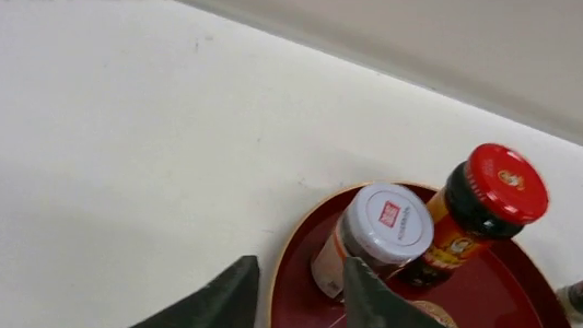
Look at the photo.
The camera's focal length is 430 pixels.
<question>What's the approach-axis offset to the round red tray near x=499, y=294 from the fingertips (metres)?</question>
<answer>0.129 metres or so.</answer>
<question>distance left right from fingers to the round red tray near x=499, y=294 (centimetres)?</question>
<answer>From here, 19.1 centimetres right.</answer>
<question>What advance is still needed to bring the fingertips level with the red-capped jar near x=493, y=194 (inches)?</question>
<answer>4.4 inches in the pointing direction.</answer>
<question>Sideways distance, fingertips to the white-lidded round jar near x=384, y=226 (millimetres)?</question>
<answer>53 millimetres right.</answer>
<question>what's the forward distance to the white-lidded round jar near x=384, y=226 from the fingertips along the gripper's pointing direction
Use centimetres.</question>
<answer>Estimated 9.7 centimetres.</answer>
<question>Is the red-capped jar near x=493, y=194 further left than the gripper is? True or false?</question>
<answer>false</answer>
